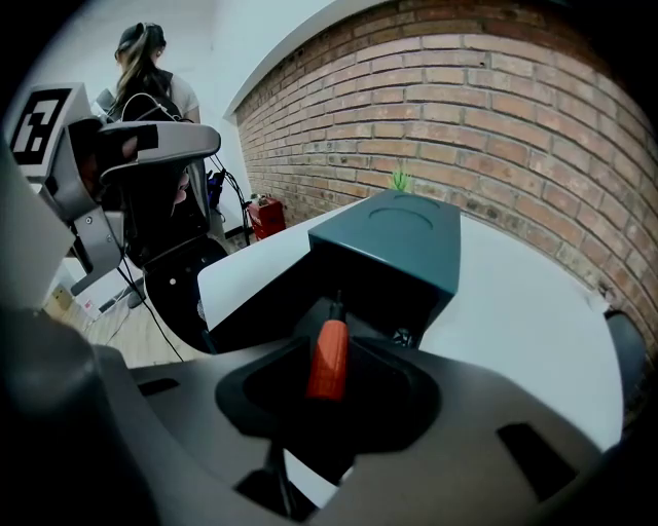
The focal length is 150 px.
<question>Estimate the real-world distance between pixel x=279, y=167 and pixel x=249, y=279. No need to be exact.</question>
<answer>41 inches</answer>
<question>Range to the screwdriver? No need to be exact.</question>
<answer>4 inches</answer>
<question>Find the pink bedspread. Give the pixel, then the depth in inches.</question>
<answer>I can't spot any pink bedspread.</answer>
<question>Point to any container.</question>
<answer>x=396, y=237</answer>
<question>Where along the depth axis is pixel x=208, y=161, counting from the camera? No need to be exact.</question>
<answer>48 inches</answer>
